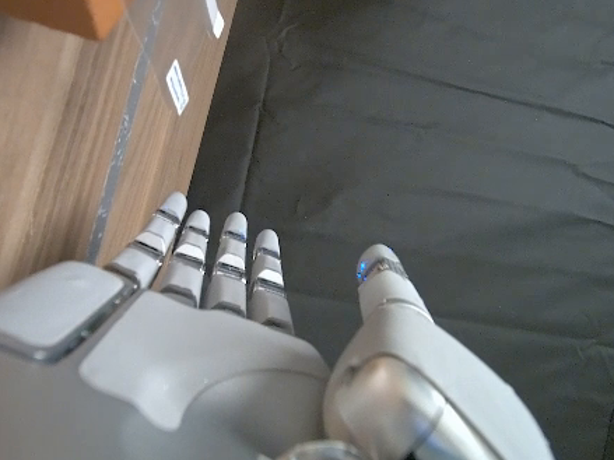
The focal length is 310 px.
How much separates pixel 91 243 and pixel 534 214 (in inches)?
27.36

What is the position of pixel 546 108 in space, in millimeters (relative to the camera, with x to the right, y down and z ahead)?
(415, -198, 630)

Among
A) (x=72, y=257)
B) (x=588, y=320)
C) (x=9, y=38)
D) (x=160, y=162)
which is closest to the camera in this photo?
(x=9, y=38)

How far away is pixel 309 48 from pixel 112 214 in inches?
17.86

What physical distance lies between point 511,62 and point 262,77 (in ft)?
1.450

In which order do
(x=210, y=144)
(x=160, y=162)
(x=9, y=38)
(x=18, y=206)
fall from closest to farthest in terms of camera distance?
(x=9, y=38) → (x=18, y=206) → (x=160, y=162) → (x=210, y=144)

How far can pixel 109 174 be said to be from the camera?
0.214 m

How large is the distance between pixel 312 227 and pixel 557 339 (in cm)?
48.8

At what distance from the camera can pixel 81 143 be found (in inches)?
6.75

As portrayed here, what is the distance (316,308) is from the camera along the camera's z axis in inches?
20.96

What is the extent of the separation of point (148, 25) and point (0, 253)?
118 millimetres

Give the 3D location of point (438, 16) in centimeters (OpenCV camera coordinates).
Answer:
(22.3, -34.7, 59.8)

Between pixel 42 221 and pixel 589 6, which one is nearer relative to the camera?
pixel 42 221

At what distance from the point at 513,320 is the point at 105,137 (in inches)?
26.98

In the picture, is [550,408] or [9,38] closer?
[9,38]

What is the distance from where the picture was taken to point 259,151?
1.714 ft

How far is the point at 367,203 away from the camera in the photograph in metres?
0.555

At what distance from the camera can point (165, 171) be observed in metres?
0.344

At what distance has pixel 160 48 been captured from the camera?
12.2 centimetres

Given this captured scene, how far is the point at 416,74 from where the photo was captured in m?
0.583

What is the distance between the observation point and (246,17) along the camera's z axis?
54.0 centimetres

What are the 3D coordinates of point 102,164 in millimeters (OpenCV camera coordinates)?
(-144, -43, 200)
